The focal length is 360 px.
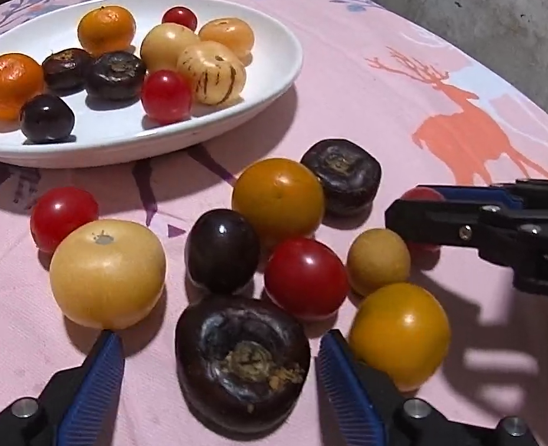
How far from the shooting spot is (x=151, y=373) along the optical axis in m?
0.113

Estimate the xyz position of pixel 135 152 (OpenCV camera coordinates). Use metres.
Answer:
(-0.062, -0.033, 0.154)

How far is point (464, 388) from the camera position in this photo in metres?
0.125

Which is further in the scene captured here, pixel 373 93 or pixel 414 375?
pixel 373 93

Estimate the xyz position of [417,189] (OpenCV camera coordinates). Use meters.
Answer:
(0.068, -0.016, 0.162)

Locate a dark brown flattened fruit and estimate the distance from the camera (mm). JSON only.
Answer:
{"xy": [242, 363], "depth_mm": 103}

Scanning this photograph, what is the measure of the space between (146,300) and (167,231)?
0.053 metres

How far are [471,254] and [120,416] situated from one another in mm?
179

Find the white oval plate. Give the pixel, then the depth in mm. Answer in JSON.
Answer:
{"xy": [273, 93], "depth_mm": 179}

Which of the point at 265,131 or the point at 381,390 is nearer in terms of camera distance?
the point at 381,390

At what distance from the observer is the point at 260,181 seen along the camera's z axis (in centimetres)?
13.9

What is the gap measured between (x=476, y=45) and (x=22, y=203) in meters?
1.651

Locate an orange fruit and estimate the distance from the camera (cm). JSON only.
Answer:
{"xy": [400, 334], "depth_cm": 10.2}

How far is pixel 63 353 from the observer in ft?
0.364

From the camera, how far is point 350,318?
0.141 m

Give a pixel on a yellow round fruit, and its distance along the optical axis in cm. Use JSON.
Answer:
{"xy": [108, 273], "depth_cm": 10.2}

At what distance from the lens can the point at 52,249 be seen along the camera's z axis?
12.4 cm

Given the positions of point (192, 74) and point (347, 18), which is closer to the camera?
point (192, 74)

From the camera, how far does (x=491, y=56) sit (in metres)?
1.193

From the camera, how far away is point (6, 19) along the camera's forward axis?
13.94 inches

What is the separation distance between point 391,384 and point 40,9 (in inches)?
22.79
